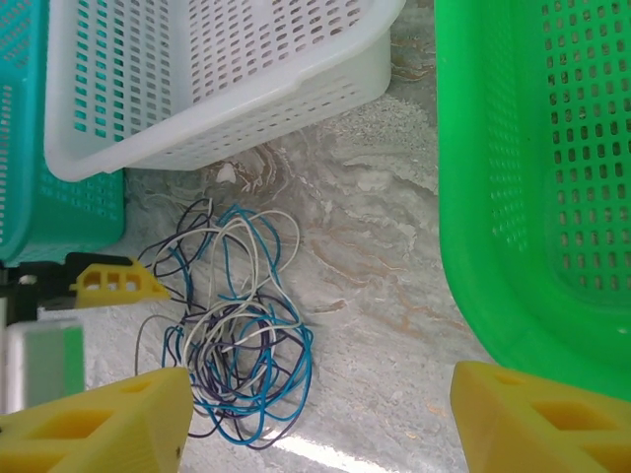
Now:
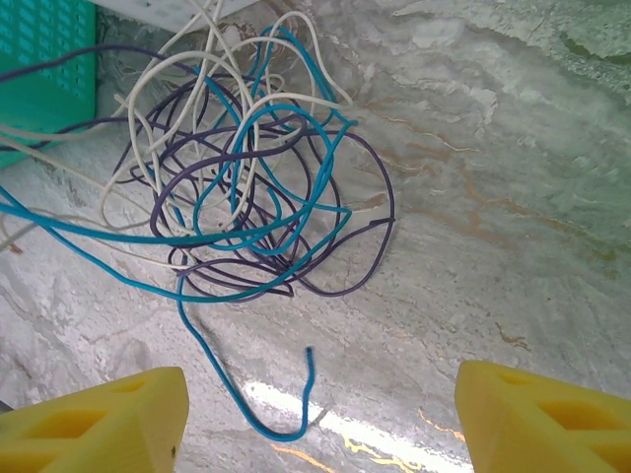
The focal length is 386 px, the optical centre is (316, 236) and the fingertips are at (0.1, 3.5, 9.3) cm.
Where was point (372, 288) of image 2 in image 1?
[338, 371]
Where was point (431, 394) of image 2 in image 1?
[382, 452]
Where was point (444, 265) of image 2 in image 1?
[386, 355]
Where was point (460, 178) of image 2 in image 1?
[395, 290]
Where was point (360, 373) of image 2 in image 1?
[332, 437]
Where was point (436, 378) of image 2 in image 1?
[385, 440]
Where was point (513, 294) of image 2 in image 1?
[433, 376]
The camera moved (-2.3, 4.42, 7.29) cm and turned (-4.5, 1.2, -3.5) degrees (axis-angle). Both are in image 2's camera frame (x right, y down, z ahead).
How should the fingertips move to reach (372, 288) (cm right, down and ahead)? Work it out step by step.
In image 1: (338, 371)
Lens distortion: small
Corrected for the turn = (338, 371) rotated by (4.5, -1.2, 3.5) degrees = (322, 339)
Disparity in y = 339 - 288 = 51 px
Pixels from centre = 339 - 236 = 103 px
Depth = (focal length * move down - pixels from centre * move ahead) / disparity = (386 * 4.42 - 103 * 7.29) / 51 = (1706.12 - 750.87) / 51 = 955.25 / 51 = 18.7 cm
Right of the camera = (x - centre x) * depth / focal length = (372 - 316) * 18.7 / 386 = 2.7 cm
Down from the camera = (y - centre y) * depth / focal length = (288 - 236) * 18.7 / 386 = 2.5 cm
Offset = (right, down, depth) - fingertips = (2.7, 2.5, 18.7) - (0.1, 3.5, 9.3) = (2.6, -1.0, 9.4) cm
Would the fingertips close on that exact spot? no
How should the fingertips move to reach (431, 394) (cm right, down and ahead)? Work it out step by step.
In image 1: (382, 452)
Lens distortion: small
Corrected for the turn = (382, 452) rotated by (4.5, -1.2, 3.5) degrees = (359, 416)
Disparity in x = 359 - 431 = -72 px
Pixels from centre = 359 - 316 = 43 px
Depth = (focal length * move right - pixels from centre * move ahead) / disparity = (386 * (-2.3) - 43 * 7.29) / (-72) = (-887.8 - 313.47) / (-72) = -1201.27 / (-72) = 16.7 cm
Right of the camera = (x - centre x) * depth / focal length = (431 - 316) * 16.7 / 386 = 5.0 cm
Down from the camera = (y - centre y) * depth / focal length = (394 - 236) * 16.7 / 386 = 6.8 cm
Offset = (right, down, depth) - fingertips = (5.0, 6.8, 16.7) - (0.1, 3.5, 9.3) = (4.9, 3.3, 7.4) cm
Would the fingertips close on that exact spot? no
